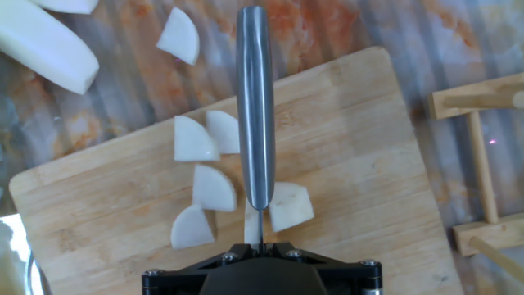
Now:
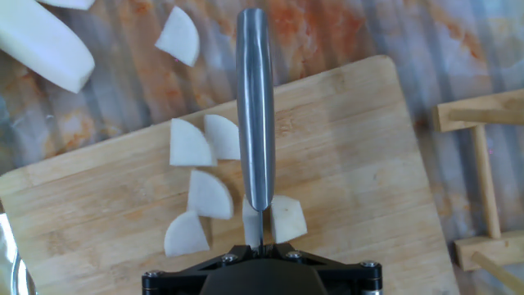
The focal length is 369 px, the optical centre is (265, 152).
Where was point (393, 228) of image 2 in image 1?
[393, 215]
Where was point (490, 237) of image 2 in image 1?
[487, 222]
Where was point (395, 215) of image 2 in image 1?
[395, 203]
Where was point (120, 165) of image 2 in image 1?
[127, 163]
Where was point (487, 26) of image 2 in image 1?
[479, 15]
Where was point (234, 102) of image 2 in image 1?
[234, 98]
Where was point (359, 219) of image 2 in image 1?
[359, 207]
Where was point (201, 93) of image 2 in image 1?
[202, 90]
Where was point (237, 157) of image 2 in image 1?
[239, 152]
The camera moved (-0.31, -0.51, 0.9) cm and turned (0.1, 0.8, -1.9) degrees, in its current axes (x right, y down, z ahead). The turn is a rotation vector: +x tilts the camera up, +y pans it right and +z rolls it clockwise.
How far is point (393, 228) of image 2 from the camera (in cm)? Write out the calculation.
Match in image 1: (393, 215)
Lens distortion: small
With the camera's turn undone = (393, 215) rotated by (-0.1, -0.8, 1.9) degrees = (385, 219)
Parallax in y = 219 − 228 = -9 px, too small to triangulate
Depth by eye ≈ 29.1 cm
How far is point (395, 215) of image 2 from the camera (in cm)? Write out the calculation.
Match in image 1: (395, 203)
Lens distortion: small
With the camera's turn undone = (395, 203) rotated by (-0.1, -0.8, 1.9) degrees = (388, 208)
Parallax in x = 388 − 395 = -7 px, too small to triangulate
Depth by eye ≈ 29.0 cm
